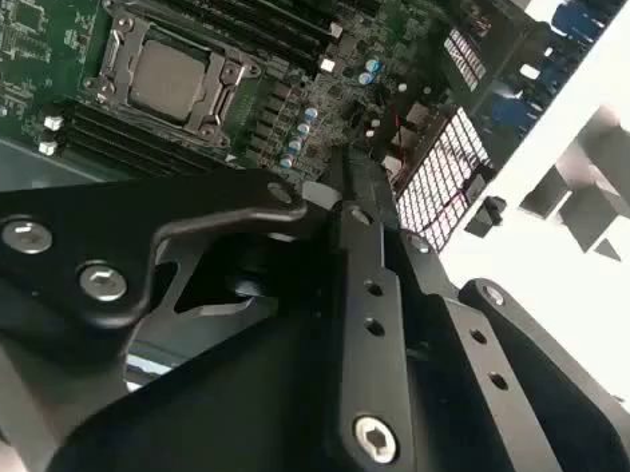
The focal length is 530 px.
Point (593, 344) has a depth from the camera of 48.9 centimeters.
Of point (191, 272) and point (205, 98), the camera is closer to point (191, 272).
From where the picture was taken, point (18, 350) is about 7.2 centimeters away.
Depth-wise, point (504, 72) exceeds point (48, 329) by 15.1 centimeters.
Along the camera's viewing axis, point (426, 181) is 30.8 centimeters out.
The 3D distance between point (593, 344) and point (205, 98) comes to 40.6 centimeters.
